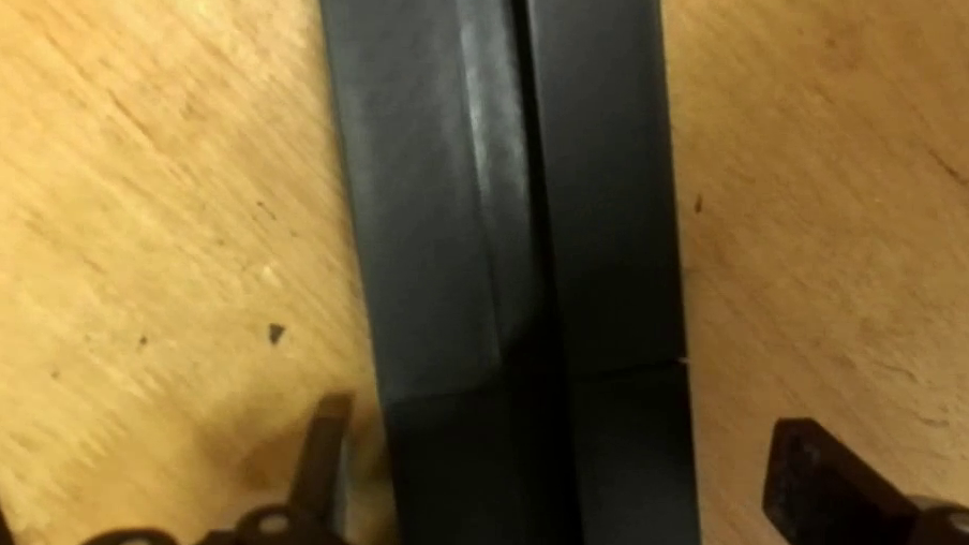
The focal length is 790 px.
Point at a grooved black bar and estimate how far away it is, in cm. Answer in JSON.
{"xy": [593, 2], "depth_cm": 15.4}
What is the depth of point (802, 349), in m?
0.177
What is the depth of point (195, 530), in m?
0.175
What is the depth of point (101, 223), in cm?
16.3
